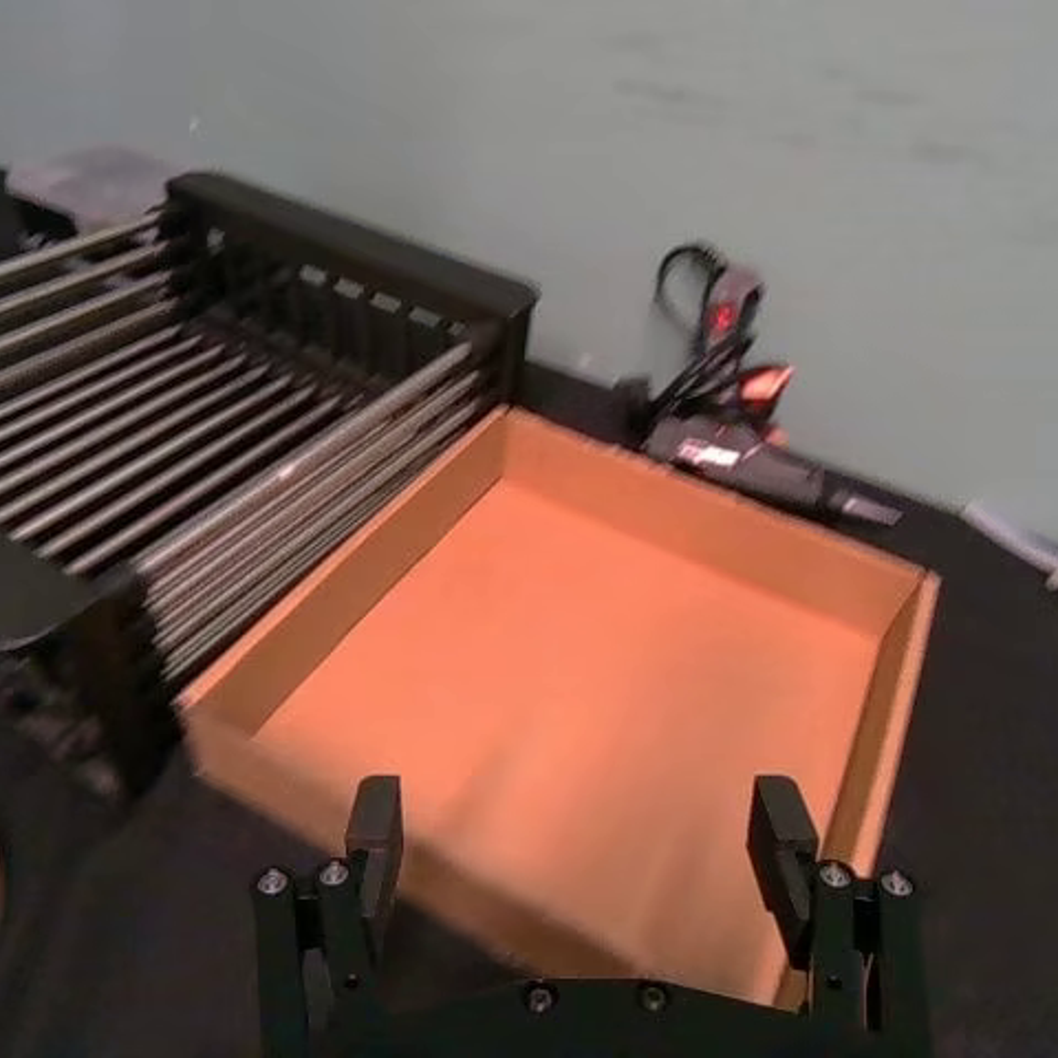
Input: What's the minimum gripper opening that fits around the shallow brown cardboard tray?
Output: ~20.0cm.
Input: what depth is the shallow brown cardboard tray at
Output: ~34.8cm.
